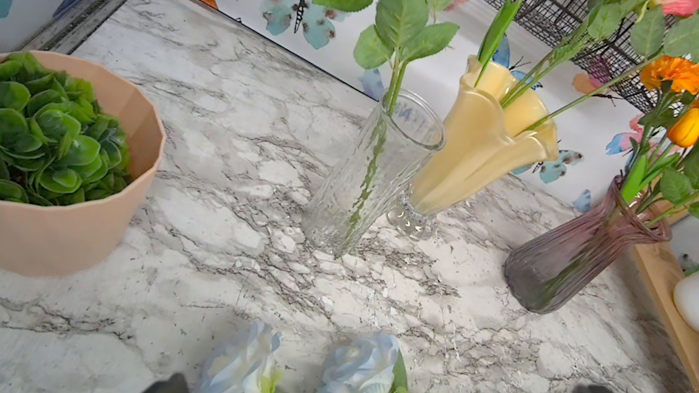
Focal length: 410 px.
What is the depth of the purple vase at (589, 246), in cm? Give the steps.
True size ≈ 19.9 cm
Endpoints: (516, 298), (635, 214)
Size in the image = √((635 - 516)² + (298 - 214)²) = 146 px
Depth = focal length · true size / size in the image = 410 · 19.9 / 146 = 55.9 cm
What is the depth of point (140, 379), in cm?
32.6
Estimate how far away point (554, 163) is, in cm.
85.9
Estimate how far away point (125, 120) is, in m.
0.356
